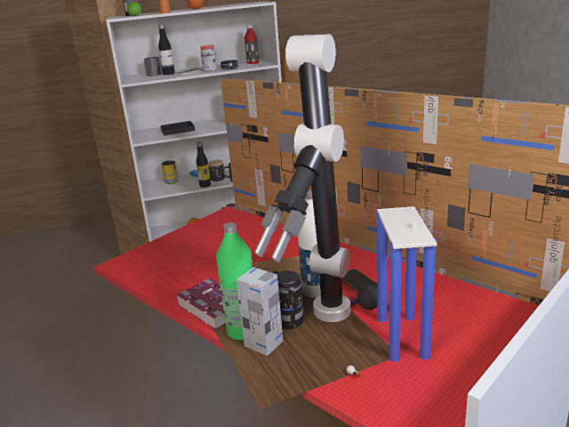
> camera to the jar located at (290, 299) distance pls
Measured from the camera, the jar located at (290, 299) is 1.36 metres away.
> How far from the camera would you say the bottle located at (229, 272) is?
From where the picture was taken, the bottle located at (229, 272) is about 1.30 metres away.
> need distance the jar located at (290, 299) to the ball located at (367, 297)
The straight-line distance between the jar located at (290, 299) and the ball located at (367, 297) is 0.22 metres.
